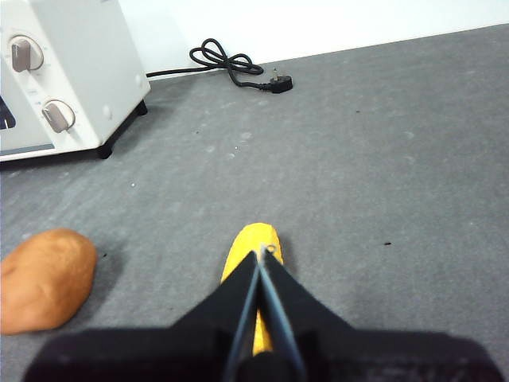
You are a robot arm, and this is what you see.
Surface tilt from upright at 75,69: 0°
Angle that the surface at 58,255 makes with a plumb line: 54°
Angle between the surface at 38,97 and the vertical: 1°
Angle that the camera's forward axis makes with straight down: 55°
